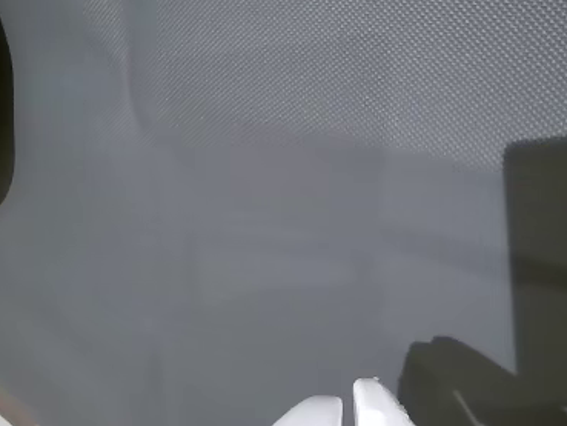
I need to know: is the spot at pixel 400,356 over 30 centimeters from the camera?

Nope

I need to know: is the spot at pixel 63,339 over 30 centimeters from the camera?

Nope

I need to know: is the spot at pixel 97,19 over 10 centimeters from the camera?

Yep

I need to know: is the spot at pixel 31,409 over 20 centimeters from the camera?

Yep

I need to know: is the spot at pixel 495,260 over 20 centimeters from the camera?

Nope

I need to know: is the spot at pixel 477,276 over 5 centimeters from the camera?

Yep

